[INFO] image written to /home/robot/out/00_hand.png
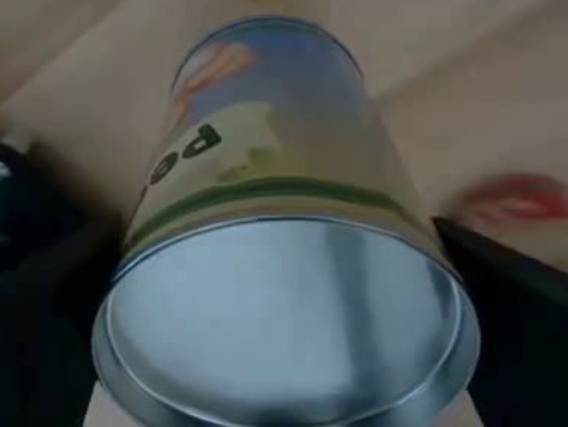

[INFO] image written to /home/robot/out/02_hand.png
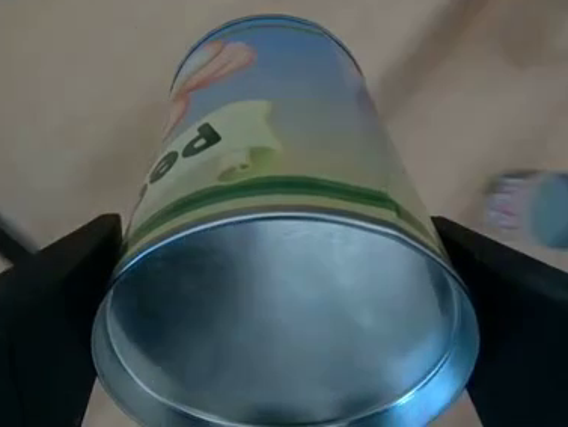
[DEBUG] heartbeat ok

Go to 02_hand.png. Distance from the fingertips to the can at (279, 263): 0.02 meters.
